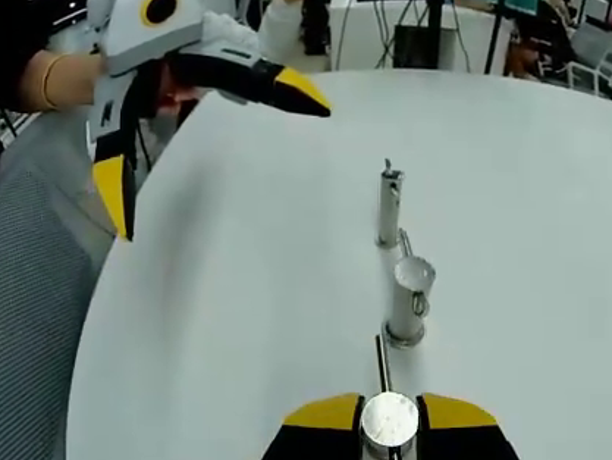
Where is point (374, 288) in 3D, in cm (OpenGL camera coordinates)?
(4.6, -3.9, -20.2)

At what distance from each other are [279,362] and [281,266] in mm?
72

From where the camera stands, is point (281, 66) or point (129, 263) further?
point (129, 263)

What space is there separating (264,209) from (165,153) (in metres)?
0.22

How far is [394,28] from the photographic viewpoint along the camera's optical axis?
1643mm

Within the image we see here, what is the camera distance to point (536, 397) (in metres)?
0.13

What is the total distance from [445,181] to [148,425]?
1.030ft

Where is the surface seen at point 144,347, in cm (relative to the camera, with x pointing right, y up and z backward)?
(-12.4, -8.1, -19.7)

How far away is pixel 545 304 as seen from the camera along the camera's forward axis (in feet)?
0.54

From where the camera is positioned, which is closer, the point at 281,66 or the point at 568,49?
the point at 281,66

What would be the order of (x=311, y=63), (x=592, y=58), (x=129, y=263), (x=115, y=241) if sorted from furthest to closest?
(x=311, y=63)
(x=592, y=58)
(x=115, y=241)
(x=129, y=263)

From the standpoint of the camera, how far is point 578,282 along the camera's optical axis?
6.67 inches

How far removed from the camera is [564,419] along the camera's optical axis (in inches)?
4.32

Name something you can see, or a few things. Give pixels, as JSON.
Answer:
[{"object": "cotter pin", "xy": [382, 362]}]

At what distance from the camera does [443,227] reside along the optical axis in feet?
0.75

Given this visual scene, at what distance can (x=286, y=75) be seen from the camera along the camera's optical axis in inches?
7.97

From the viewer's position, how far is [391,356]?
0.17 meters

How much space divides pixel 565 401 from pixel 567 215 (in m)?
0.18
